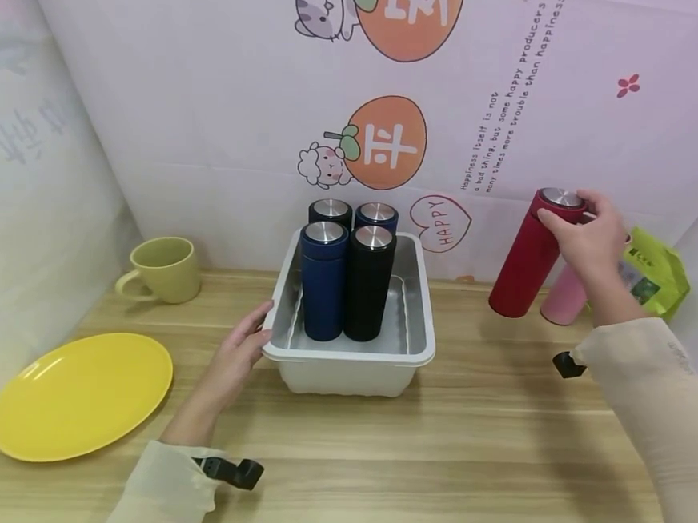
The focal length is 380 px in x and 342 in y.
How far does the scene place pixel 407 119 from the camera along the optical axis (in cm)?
54.9

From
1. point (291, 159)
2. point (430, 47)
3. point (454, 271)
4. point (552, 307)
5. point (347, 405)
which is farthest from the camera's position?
point (454, 271)

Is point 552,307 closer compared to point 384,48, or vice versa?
point 384,48

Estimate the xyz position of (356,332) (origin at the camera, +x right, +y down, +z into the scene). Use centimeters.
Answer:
(1.3, 13.1, 62.9)

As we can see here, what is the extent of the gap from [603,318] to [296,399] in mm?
413

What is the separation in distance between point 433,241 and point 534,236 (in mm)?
228

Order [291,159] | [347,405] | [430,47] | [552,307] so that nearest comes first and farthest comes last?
[430,47], [347,405], [291,159], [552,307]

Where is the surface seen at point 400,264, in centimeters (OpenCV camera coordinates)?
(10.0, 0.6, 72.2)

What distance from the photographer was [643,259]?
60.7 centimetres

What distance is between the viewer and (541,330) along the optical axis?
0.666m

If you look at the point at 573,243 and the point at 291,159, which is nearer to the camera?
the point at 573,243

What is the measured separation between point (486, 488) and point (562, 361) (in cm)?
20.2

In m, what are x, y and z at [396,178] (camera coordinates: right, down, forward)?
(0.078, -0.150, 0.617)

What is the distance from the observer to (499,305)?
1.895 feet

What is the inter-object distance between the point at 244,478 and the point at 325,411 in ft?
0.489

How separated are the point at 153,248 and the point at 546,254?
1.945 ft

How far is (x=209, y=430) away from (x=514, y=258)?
44.9 cm

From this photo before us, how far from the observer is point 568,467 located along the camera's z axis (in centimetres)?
46.7

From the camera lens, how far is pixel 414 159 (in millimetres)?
588

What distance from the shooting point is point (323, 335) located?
0.625 meters

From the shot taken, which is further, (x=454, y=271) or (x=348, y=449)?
(x=454, y=271)

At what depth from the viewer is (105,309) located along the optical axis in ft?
2.220

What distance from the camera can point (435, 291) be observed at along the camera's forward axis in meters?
0.719
